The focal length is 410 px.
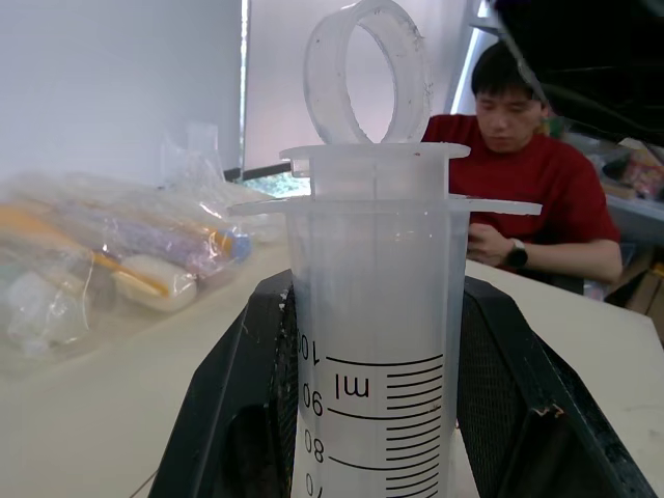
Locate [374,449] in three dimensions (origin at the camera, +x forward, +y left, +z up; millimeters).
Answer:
(80, -9, -39)

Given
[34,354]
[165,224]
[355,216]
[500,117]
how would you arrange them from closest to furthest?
[355,216] → [34,354] → [165,224] → [500,117]

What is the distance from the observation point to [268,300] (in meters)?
0.08

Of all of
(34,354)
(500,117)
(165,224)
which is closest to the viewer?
(34,354)

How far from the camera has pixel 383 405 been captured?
78 mm

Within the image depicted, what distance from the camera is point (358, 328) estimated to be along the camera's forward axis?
0.08 metres

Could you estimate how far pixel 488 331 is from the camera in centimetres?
7.1

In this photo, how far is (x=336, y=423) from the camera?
0.08m

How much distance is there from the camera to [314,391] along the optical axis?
83mm

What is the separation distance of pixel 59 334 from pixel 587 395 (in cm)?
36.6

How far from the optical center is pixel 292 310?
84 mm

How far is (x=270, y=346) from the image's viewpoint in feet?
0.22

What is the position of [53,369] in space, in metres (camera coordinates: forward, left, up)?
(0.330, 0.227, -0.096)

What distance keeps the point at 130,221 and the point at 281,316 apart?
40.8cm

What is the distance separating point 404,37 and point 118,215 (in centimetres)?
42.9

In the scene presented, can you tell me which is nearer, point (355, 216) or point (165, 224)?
point (355, 216)

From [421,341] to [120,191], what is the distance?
19.10 inches

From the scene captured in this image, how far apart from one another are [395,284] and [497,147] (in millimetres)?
1096

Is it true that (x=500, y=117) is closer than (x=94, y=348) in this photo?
No

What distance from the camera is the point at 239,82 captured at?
945 millimetres

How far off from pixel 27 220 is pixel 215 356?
0.43 metres

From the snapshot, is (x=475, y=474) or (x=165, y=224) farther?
(x=165, y=224)

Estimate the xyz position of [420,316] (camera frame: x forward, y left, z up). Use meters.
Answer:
(0.076, -0.017, -0.012)
